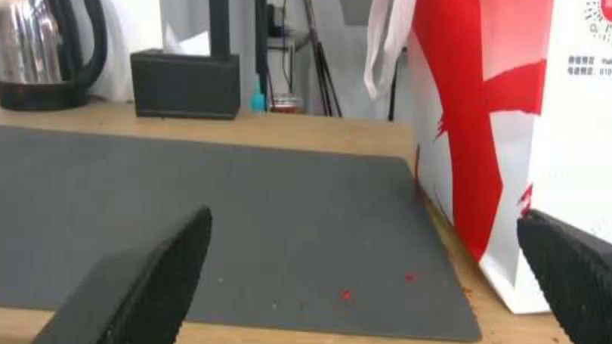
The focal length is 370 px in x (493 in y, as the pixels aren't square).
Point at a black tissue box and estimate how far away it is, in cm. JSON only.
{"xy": [174, 86], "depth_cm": 76.2}
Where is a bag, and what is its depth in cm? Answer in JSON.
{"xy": [497, 22], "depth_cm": 29.0}
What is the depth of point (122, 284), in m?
0.080
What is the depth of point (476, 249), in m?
0.345
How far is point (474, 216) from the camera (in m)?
0.342
